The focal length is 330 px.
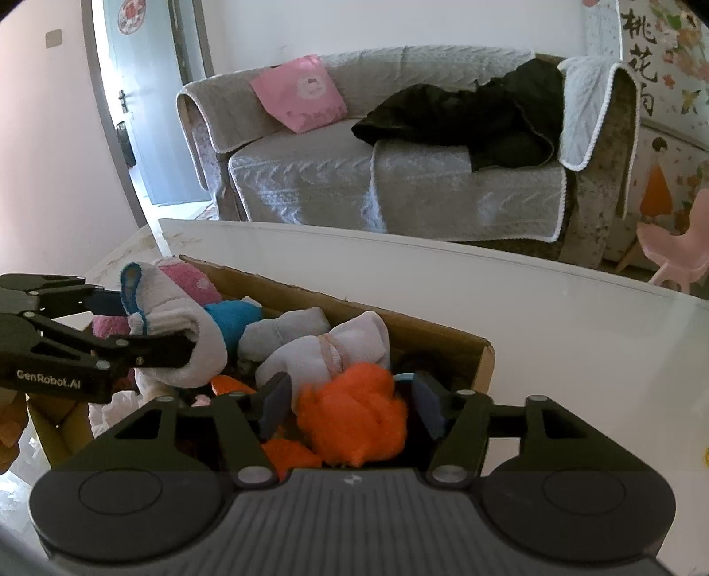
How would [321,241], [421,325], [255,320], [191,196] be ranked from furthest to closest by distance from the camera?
[191,196] → [321,241] → [255,320] → [421,325]

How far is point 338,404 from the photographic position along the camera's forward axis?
149mm

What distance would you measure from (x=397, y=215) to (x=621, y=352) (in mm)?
853

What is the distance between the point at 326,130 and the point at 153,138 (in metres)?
1.500

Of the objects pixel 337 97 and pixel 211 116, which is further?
pixel 337 97

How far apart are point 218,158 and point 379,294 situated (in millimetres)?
1173

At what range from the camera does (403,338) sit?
0.211m

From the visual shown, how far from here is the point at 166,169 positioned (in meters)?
1.936

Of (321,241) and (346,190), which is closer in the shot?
(321,241)

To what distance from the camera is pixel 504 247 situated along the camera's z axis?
3.089 feet

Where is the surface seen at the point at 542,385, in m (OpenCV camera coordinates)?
(0.136, 0.059, 0.205)

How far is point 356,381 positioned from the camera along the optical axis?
0.161m

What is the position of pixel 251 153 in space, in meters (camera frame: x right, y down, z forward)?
(-0.388, -0.567, 1.127)

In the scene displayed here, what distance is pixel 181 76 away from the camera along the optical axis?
1.438m

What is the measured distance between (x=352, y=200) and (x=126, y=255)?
734 mm

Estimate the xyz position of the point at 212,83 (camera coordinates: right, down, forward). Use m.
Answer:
(-0.562, -0.873, 1.016)

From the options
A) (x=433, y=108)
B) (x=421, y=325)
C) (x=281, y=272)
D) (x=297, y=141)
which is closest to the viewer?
(x=421, y=325)

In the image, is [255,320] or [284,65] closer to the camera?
[255,320]

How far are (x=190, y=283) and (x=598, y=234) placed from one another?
105.3 cm

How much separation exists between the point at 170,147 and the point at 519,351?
7.720ft

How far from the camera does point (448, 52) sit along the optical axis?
1051 millimetres

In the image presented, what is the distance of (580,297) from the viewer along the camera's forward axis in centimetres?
26.5

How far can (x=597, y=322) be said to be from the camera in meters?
0.238
